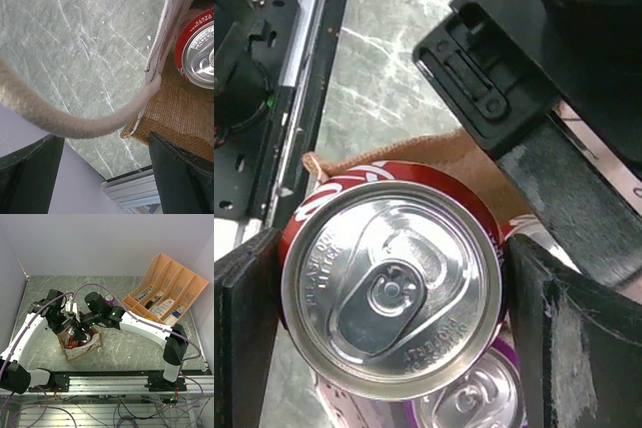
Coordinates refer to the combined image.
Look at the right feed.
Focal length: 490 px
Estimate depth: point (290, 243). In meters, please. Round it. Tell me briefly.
Roughly 0.13 m.
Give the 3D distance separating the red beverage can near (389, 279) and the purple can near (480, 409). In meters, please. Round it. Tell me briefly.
0.14 m or so.
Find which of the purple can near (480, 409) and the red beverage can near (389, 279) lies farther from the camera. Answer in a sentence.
The farther one is the purple can.
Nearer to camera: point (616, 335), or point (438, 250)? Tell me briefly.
Going with point (616, 335).
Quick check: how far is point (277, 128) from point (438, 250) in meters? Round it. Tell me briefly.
0.31 m or so.
